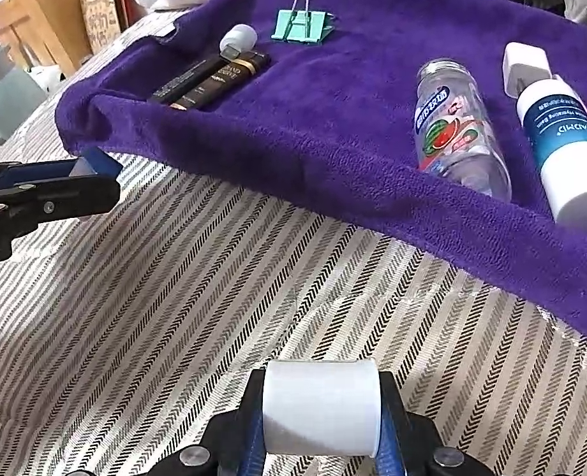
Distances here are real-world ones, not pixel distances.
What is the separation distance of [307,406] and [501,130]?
173 mm

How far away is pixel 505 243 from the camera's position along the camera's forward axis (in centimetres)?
12.3

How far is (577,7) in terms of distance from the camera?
0.689 ft

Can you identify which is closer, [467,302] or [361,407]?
[361,407]

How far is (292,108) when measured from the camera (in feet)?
0.734

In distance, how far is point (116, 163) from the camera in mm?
176

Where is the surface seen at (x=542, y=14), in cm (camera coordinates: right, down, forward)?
(16.8, -16.5, 20.3)

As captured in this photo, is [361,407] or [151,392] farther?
[151,392]

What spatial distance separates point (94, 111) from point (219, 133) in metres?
0.123

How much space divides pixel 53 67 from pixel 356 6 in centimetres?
95.4

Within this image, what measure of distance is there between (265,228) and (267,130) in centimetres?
4.6

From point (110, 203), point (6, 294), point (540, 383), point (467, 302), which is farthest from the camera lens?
point (6, 294)

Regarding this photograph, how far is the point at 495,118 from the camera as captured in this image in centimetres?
19.0

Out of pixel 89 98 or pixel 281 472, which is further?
pixel 89 98

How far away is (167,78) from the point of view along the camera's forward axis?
27.4 cm

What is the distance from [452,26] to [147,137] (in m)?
0.226

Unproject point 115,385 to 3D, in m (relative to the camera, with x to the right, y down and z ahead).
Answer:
(-0.081, 0.063, 0.153)

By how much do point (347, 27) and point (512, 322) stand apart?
248mm

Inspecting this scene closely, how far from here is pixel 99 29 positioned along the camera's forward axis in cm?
68.8

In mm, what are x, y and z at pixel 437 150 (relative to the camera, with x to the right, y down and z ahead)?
(58, -37, 152)

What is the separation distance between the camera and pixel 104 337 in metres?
0.169

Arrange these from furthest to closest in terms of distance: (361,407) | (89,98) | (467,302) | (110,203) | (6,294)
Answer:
(89,98) > (6,294) > (110,203) > (467,302) > (361,407)

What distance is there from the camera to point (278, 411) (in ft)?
0.304
